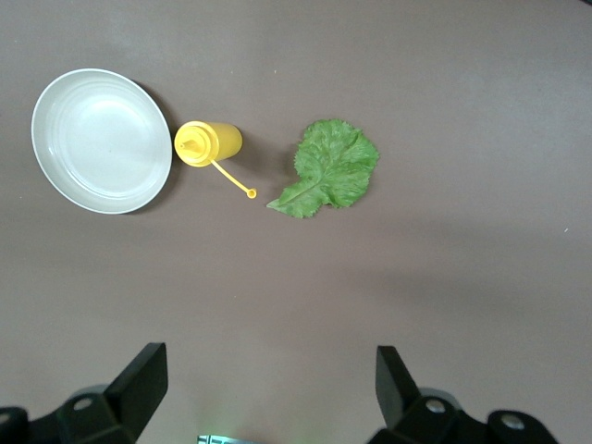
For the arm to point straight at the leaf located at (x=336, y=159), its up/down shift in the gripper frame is 11 cm up.
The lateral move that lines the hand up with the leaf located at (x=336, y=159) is 7 cm to the right.
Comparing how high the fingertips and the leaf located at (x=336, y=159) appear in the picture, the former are lower.
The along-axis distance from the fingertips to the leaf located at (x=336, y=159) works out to 35 cm.
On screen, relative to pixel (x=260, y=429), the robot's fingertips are higher.
